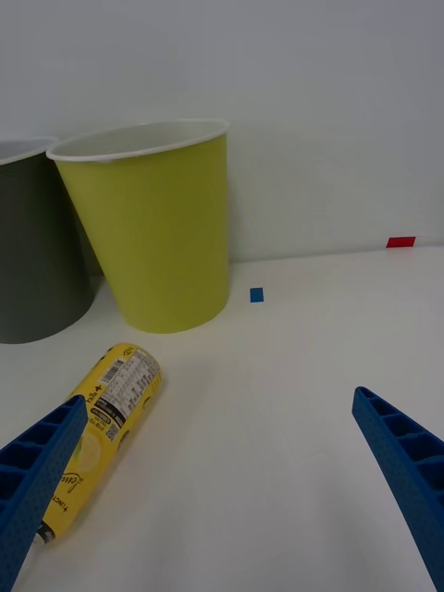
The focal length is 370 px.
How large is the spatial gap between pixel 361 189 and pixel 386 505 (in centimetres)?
43.6

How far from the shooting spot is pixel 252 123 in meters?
0.502

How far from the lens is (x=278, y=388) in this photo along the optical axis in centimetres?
37.7

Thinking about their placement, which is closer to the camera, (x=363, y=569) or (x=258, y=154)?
(x=363, y=569)

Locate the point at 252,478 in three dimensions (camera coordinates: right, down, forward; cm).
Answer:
(2.9, 14.8, 29.8)

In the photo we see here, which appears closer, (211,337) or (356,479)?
(356,479)

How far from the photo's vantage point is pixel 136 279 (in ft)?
1.390

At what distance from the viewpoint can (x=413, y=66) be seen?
457mm

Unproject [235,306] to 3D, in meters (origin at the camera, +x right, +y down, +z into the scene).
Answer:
(0.024, 0.011, 0.510)

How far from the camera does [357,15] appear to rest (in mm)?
431

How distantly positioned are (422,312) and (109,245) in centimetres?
38.8

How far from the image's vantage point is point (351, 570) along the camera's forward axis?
0.237 m

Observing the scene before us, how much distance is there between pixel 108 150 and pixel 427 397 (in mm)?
478

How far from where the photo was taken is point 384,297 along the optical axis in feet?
1.609

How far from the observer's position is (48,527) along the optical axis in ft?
0.812

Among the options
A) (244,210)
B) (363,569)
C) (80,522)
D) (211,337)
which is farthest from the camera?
(244,210)

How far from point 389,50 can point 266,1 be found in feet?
0.538

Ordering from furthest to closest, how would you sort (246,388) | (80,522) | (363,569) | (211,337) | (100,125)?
(100,125)
(211,337)
(246,388)
(80,522)
(363,569)

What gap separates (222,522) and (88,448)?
11.7 centimetres

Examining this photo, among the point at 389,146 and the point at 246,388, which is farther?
the point at 389,146

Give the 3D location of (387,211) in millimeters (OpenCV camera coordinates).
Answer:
(264, -137, 566)

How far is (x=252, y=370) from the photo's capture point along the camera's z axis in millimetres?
402

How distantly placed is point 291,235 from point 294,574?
18.18 inches
